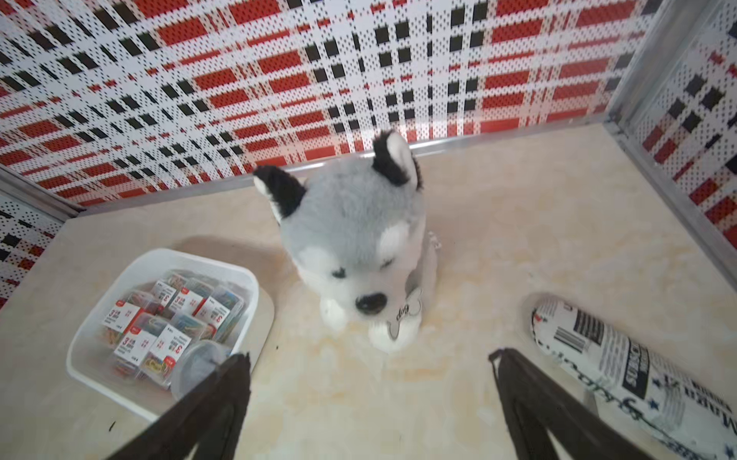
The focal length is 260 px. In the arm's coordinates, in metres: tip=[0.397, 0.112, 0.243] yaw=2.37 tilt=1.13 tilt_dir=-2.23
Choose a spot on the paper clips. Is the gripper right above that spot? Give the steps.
Paper clips: pixel (160, 317)
Going straight down, the gripper lands at: (420, 417)
Error right in the image ≈ -0.346 m
Error up in the image ≈ 0.103 m
Image right, in the arm's axes = (cos(yaw), sin(yaw)) = (cos(2.37), sin(2.37)) = (-0.717, 0.697)
Image up, in the arm's axes = (-sin(yaw), cos(yaw)) = (-0.697, -0.717)
Move = error right · image right + error up · image up = -0.346 · (-0.717, 0.697) + 0.103 · (-0.697, -0.717) = (0.176, -0.315) m
Goal = tip + move = (0.397, 0.112) + (0.176, -0.315) = (0.573, -0.203) m
Length of the move = √(0.176² + (-0.315)²) = 0.361 m
Lined up (within 0.02 m)? 0.361 ≥ 0.02, so no
